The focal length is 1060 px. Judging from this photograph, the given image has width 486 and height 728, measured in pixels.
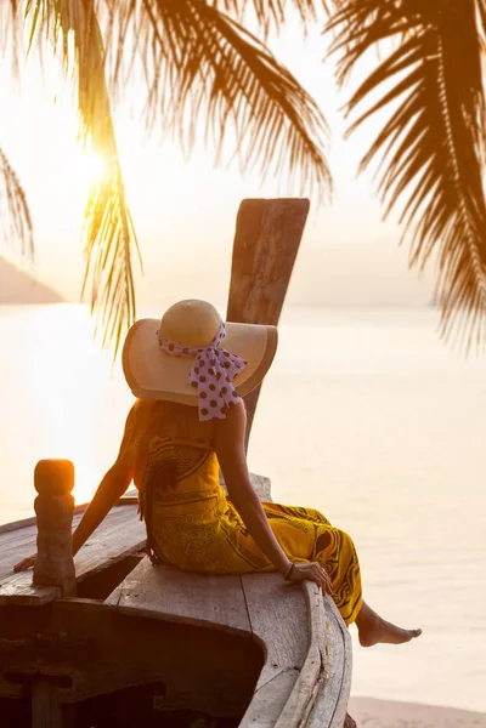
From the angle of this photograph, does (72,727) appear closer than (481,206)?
Yes

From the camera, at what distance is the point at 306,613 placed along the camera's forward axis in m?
3.37

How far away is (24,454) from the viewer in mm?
30016

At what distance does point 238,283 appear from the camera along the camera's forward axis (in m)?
5.98

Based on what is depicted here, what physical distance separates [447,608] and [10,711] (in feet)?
35.6

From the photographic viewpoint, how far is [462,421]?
1556 inches

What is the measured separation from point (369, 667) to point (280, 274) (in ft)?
26.2

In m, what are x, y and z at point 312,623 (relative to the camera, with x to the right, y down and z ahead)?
(0.21, 0.79, 3.23)

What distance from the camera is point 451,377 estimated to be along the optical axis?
62.4 meters

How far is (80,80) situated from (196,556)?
3397 mm

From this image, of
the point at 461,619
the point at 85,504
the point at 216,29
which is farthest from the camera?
the point at 461,619

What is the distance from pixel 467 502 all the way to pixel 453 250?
1758 centimetres

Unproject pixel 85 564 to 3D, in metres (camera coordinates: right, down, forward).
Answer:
(-0.61, 0.78, 4.10)

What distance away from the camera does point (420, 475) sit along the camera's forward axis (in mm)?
26844

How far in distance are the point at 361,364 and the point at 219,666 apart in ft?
232

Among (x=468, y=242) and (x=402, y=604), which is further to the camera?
(x=402, y=604)

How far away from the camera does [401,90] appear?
576 cm

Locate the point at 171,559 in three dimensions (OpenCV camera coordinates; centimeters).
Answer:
(-26, 72, 387)

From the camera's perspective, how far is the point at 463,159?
5738 mm

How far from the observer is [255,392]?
21.4 ft

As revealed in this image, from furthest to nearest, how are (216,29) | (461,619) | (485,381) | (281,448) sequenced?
1. (485,381)
2. (281,448)
3. (461,619)
4. (216,29)

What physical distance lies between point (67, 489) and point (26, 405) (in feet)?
140

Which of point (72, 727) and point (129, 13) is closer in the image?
point (72, 727)
